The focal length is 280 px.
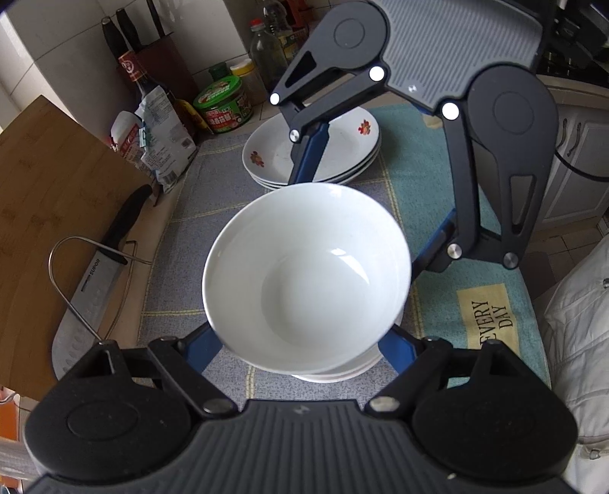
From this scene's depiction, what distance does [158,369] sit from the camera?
7.9 centimetres

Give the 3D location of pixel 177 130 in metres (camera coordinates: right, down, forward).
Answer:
(-0.223, -0.221, 0.438)

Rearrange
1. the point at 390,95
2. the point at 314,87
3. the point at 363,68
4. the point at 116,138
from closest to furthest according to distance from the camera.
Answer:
the point at 363,68
the point at 314,87
the point at 116,138
the point at 390,95

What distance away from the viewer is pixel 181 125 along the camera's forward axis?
0.445 meters

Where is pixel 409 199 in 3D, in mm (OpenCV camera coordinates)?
(125, -65, 314)

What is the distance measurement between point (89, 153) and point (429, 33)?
0.423 metres

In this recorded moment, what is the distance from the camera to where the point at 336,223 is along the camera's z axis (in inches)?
6.46

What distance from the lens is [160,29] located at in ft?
1.261

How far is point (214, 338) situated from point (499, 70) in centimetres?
17.2

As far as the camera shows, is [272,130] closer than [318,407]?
No

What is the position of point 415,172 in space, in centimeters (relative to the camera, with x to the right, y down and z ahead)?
(14.4, -10.4, 33.2)

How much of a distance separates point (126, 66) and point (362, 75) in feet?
1.555

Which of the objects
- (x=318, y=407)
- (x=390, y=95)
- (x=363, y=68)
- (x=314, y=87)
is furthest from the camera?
(x=390, y=95)

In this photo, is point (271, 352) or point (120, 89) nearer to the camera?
point (271, 352)

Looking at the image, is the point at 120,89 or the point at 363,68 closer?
the point at 363,68

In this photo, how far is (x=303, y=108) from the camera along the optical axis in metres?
0.152

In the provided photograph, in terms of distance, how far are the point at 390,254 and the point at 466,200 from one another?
0.049 m

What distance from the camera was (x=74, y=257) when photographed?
0.257 meters

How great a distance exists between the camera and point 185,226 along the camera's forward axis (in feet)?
1.275

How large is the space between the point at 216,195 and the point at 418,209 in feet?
0.922

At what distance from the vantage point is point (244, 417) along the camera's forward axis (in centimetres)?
5.7

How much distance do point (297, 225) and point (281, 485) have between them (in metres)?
0.141

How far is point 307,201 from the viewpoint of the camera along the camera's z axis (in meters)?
0.159
